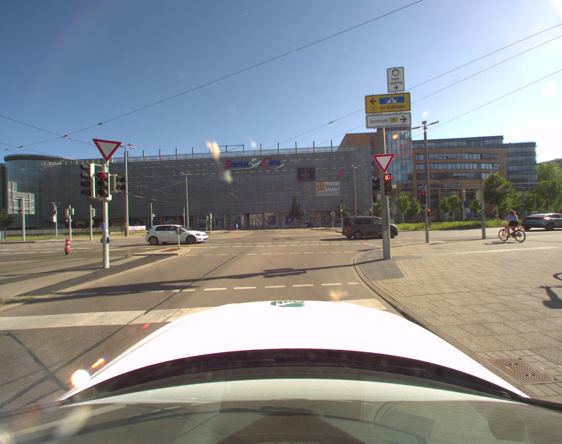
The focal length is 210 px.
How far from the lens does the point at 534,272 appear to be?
5.03 metres

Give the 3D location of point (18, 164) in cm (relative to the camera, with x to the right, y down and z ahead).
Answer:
(-8433, -1750, 6643)

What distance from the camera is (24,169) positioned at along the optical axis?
66487 millimetres

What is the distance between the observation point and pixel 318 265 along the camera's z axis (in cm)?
742

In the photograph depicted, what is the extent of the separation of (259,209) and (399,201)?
121 ft

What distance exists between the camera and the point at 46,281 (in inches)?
215

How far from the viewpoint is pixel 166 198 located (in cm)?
6509

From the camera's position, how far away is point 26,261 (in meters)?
9.13

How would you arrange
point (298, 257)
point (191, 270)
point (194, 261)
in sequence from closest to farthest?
1. point (191, 270)
2. point (194, 261)
3. point (298, 257)

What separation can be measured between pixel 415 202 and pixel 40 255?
65.1m

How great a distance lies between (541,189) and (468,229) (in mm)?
18954

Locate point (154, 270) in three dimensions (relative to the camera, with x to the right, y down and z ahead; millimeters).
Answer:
(-4183, 1577, 6717)

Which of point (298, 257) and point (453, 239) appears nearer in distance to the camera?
point (298, 257)

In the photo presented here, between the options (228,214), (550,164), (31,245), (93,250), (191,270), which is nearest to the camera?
(191,270)

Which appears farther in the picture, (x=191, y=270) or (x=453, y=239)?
(x=453, y=239)

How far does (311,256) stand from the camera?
29.5ft

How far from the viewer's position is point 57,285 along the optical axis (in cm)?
518

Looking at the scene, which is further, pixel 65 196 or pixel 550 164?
pixel 550 164

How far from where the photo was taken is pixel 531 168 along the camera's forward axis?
72675mm

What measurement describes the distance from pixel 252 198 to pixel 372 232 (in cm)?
5030

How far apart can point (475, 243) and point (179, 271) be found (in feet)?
46.7

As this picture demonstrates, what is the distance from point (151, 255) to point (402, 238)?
1637 cm

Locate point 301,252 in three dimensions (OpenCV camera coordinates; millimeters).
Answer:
(794, 1542, 10231)
